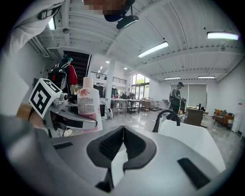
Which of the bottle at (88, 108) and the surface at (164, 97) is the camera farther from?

the surface at (164, 97)

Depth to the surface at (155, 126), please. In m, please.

0.51m

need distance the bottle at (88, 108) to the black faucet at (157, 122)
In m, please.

0.60m

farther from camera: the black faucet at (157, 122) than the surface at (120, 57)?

no

